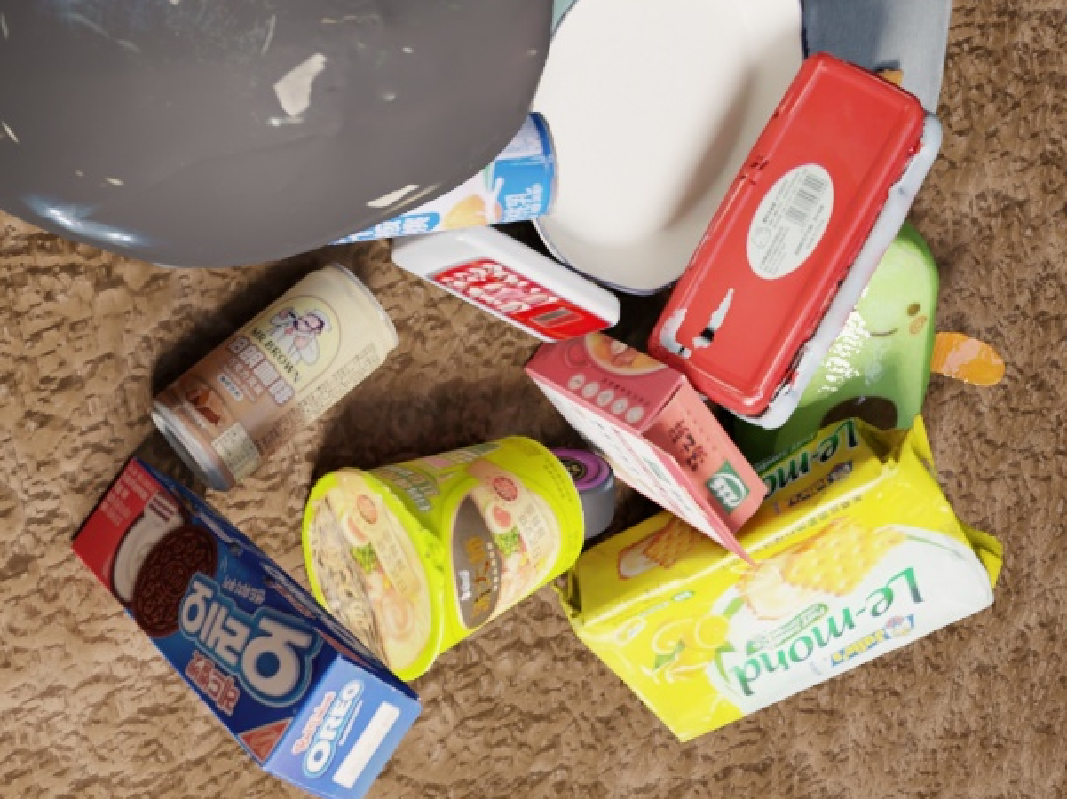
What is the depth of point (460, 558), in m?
0.81
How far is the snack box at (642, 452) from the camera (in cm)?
91.1
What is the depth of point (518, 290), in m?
0.86
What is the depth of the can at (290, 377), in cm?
80.0
